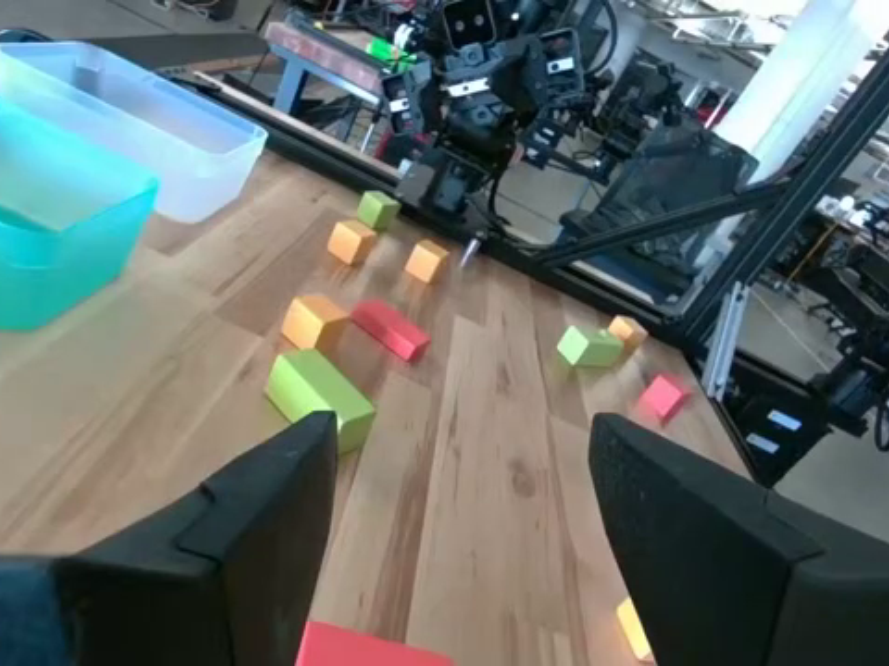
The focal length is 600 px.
Input: Based on the photo, which is farther from the gripper's fingertips: the orange block at (315, 317) or the green block at (308, 389)?
A: the green block
B: the orange block
Output: B
Input: Determine whether the gripper fingers lie to the left or right of the red block at (386, 324) in image coordinates.
A: left
B: right
Output: B
